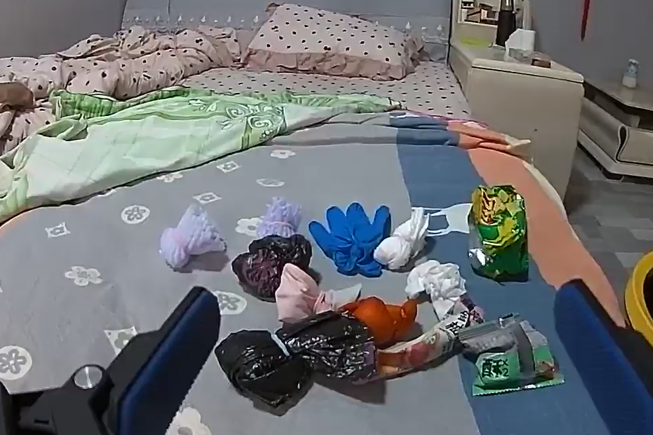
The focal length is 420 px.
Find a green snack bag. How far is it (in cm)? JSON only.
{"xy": [498, 233], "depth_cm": 45.0}
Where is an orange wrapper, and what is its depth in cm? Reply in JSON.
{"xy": [383, 317], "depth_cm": 34.7}
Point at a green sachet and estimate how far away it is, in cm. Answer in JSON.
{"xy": [512, 372], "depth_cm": 29.7}
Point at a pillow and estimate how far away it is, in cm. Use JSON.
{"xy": [328, 43], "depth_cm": 181.8}
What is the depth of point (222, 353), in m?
0.28
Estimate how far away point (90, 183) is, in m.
0.56
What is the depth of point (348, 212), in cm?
59.0
